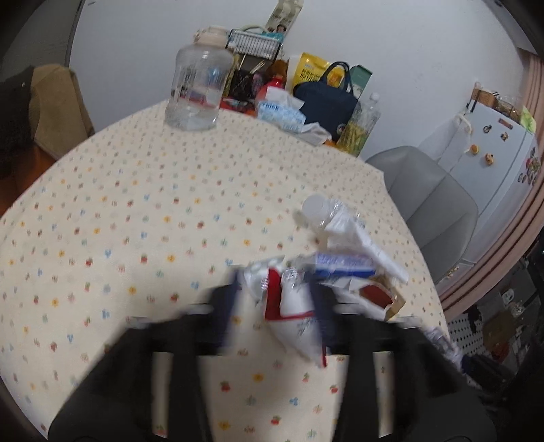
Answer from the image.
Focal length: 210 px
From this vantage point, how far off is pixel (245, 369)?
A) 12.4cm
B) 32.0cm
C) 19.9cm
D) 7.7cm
A)

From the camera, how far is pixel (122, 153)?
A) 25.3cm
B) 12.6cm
A)

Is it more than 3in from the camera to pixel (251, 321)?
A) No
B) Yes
B)

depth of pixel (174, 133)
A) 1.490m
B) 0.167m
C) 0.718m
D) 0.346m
D)

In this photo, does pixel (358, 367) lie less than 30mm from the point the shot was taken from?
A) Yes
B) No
B)

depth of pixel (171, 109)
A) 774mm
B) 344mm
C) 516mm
B)

